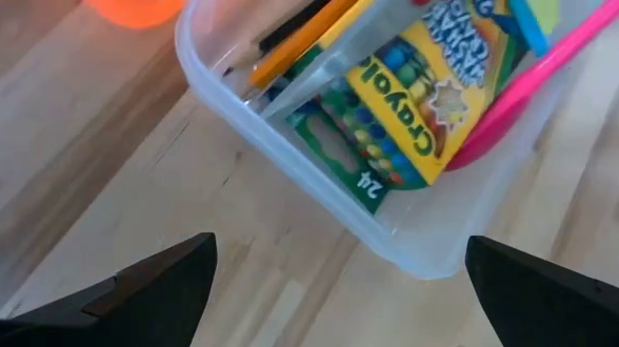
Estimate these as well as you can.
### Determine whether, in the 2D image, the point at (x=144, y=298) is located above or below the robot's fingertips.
Below

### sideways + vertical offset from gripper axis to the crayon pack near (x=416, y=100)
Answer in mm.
Right by 29 mm, then up by 44 mm

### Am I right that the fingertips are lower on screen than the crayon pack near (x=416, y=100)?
Yes

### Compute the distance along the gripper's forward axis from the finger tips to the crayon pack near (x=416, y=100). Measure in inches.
About 1.7 in

